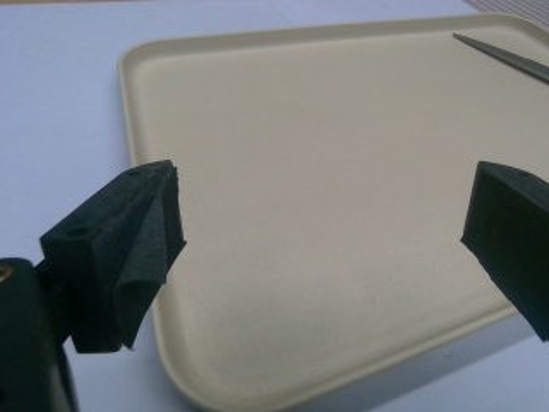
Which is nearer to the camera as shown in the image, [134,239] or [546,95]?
[134,239]

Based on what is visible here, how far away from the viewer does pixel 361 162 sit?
0.257 m

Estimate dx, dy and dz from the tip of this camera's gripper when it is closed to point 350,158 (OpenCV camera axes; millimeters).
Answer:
(40, -29, 152)

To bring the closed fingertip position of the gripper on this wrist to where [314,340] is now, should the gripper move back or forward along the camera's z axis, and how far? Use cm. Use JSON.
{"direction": "forward", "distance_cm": 7.3}

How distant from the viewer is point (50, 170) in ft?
0.769

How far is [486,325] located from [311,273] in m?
0.091

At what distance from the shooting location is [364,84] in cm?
31.4

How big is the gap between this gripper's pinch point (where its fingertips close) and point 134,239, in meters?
0.051

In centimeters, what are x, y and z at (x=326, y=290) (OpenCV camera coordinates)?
(2.8, 4.5, 19.7)

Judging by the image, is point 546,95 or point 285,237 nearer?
point 285,237

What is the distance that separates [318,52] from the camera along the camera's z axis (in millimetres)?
343

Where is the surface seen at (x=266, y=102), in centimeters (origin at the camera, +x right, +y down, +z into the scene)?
(-0.5, -8.2, 29.4)

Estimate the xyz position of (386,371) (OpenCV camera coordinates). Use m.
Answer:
(0.053, 0.078, 0.170)

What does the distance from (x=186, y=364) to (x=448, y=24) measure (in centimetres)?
40.4

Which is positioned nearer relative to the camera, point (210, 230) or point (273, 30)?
point (210, 230)

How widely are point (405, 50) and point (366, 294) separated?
0.264 meters

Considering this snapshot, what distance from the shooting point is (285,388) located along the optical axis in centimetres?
16.5

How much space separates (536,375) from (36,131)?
323 mm

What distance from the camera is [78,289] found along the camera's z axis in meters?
0.076

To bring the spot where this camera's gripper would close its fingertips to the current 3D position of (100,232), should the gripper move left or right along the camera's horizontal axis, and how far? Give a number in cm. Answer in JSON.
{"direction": "left", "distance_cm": 4.8}

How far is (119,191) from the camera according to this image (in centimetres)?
9.0

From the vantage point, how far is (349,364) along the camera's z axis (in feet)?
0.568

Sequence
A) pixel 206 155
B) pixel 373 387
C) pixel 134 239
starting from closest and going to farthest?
pixel 134 239 → pixel 373 387 → pixel 206 155

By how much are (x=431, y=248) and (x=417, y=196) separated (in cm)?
4.0

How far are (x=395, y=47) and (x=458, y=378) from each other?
303 mm

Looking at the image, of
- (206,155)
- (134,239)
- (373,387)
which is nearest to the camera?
(134,239)

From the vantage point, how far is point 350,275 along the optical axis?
203mm
